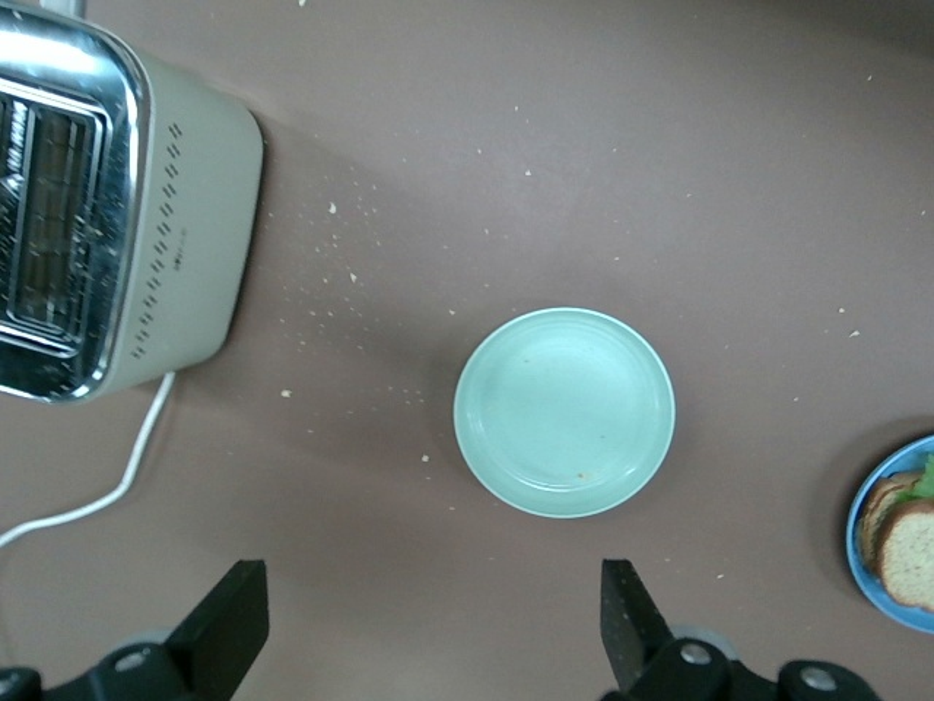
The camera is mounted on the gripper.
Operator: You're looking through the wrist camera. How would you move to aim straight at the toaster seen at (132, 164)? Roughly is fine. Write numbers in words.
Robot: left: eight inches, up: seven inches
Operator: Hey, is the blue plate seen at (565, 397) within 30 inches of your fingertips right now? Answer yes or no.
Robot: yes
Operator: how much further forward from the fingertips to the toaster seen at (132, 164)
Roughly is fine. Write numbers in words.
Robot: eight inches
